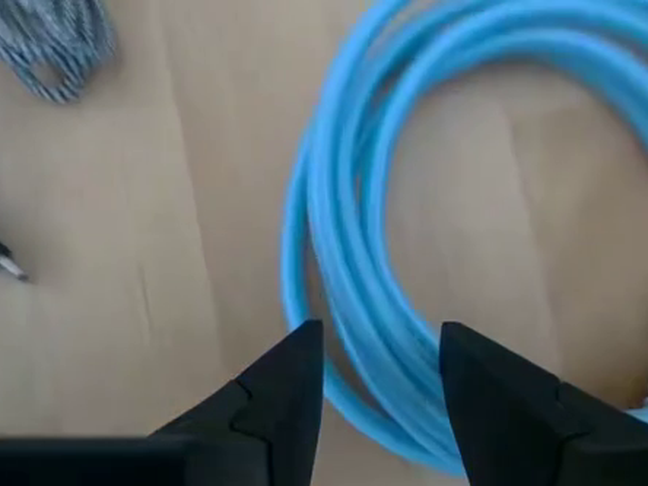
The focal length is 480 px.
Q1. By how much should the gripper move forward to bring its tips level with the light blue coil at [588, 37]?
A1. Still 51mm.

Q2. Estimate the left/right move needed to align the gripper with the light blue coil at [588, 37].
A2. My estimate is 59mm to the right.

